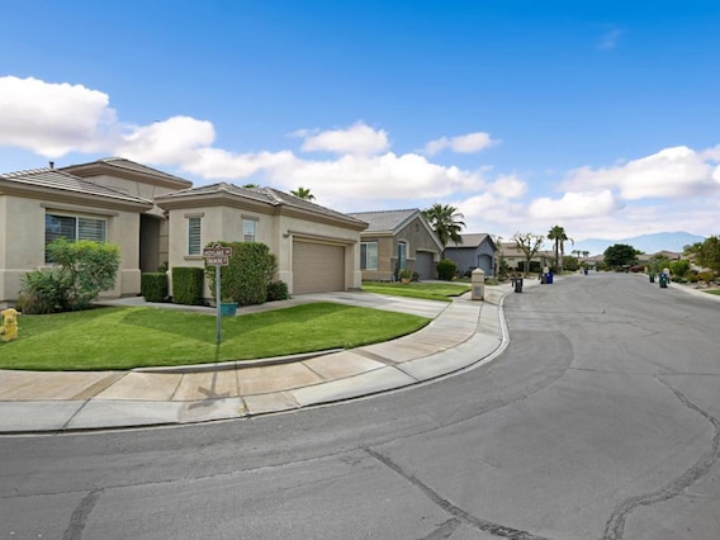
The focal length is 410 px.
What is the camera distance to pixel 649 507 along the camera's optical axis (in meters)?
3.50

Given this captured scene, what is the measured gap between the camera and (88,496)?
3621mm

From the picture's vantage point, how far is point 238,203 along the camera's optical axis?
50.0 ft

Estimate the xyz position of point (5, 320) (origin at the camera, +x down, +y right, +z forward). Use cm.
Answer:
(113, -797, 918)

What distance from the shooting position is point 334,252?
21.2 metres

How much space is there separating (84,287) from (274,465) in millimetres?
12100

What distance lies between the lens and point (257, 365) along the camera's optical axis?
7875 millimetres

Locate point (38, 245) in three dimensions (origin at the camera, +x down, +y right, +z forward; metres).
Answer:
(-0.87, -11.37, 14.46)

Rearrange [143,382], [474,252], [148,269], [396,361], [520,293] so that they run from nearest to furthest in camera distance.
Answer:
[143,382], [396,361], [148,269], [520,293], [474,252]

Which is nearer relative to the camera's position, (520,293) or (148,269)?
(148,269)

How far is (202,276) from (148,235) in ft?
21.2

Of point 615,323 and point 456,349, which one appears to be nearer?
point 456,349

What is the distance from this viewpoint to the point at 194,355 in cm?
816

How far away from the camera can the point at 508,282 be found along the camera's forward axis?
4225 cm

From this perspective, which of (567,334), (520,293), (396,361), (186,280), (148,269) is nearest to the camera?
(396,361)

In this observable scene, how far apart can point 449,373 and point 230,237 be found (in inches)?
400

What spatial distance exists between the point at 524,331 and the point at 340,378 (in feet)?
24.9

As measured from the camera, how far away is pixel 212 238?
14.9m

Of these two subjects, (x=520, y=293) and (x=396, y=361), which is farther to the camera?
(x=520, y=293)

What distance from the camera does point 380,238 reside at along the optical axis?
31.2 meters

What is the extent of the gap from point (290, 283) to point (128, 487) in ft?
44.6

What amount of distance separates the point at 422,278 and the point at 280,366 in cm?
2958

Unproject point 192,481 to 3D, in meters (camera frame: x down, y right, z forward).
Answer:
(2.01, -1.60, 3.92)
